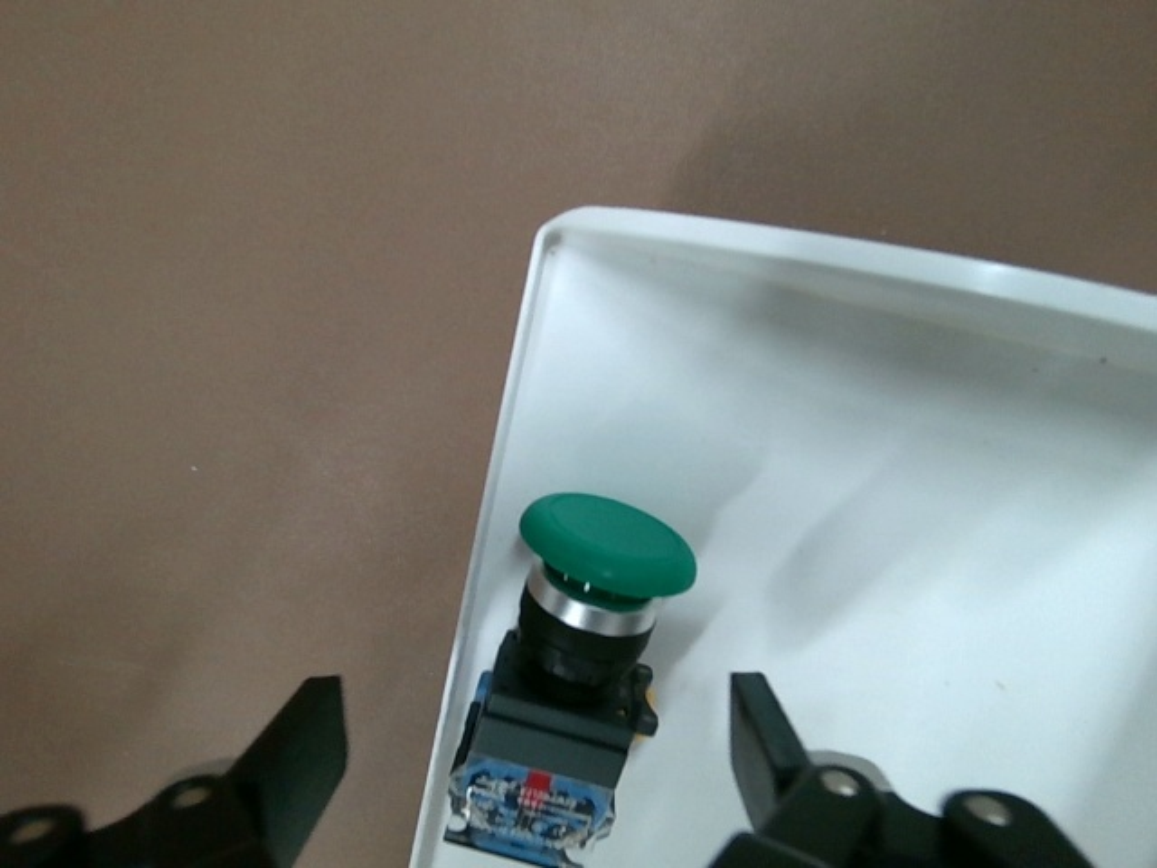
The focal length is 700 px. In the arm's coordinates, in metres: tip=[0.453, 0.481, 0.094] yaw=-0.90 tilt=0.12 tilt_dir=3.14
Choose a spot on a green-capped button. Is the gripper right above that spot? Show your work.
Green-capped button: pixel (573, 677)
Going straight down, the gripper lands at: (536, 691)
Error right in the picture: about 0.009 m
Error up in the picture: about 0.010 m
Picture right, in the arm's axes = (cos(yaw), sin(yaw)) = (cos(-0.90), sin(-0.90)) = (0.622, -0.783)
Picture up, in the arm's axes = (-sin(yaw), cos(yaw)) = (0.783, 0.622)
Move = error right * picture right + error up * picture up = 0.009 * (0.622, -0.783) + 0.010 * (0.783, 0.622) = (0.013, -0.001) m
Target = tip + move = (0.453, 0.481) + (0.013, -0.001) = (0.466, 0.480) m
Distance to move = sqrt(0.013^2 + (-0.001)^2) = 0.013 m
Lined up (within 0.02 m)? 0.013 < 0.02, so yes
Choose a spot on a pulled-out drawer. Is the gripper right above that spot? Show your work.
Pulled-out drawer: pixel (866, 471)
Going straight down, the gripper lands at: (536, 691)
Error right in the picture: about 0.086 m
Error up in the picture: about 0.043 m
Picture right, in the arm's axes = (cos(yaw), sin(yaw)) = (cos(-0.90), sin(-0.90)) = (0.622, -0.783)
Picture up, in the arm's axes = (-sin(yaw), cos(yaw)) = (0.783, 0.622)
Move = error right * picture right + error up * picture up = 0.086 * (0.622, -0.783) + 0.043 * (0.783, 0.622) = (0.087, -0.041) m
Target = tip + move = (0.453, 0.481) + (0.087, -0.041) = (0.540, 0.440) m
Distance to move = sqrt(0.087^2 + (-0.041)^2) = 0.096 m
Lined up (within 0.02 m)? 0.096 >= 0.02, so no
